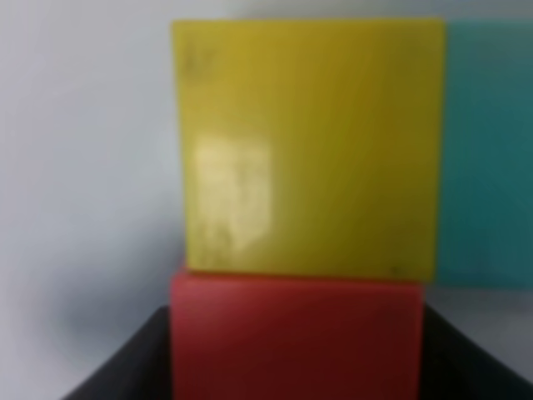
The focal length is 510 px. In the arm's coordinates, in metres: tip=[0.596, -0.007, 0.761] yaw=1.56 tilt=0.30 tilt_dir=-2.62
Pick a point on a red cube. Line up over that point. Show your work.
Red cube: pixel (296, 337)
Spot straight below the gripper: (278, 327)
Error right in the image ≈ 0.006 m
Error up in the image ≈ 0.008 m
Image right, in the arm's axes = (cos(yaw), sin(yaw)) = (cos(1.56), sin(1.56)) = (0.011, 1.000)
Image up, in the arm's axes = (-sin(yaw), cos(yaw)) = (-1.000, 0.011)
Move = error right · image right + error up · image up = 0.006 · (0.011, 1.000) + 0.008 · (-1.000, 0.011) = (-0.008, 0.006) m
Target = tip + move = (0.596, -0.007) + (-0.008, 0.006) = (0.588, -0.001) m
Length of the move = √((-0.008)² + 0.006²) = 0.010 m
Lined up before the move (within 0.02 m)? 0.010 < 0.02, so yes
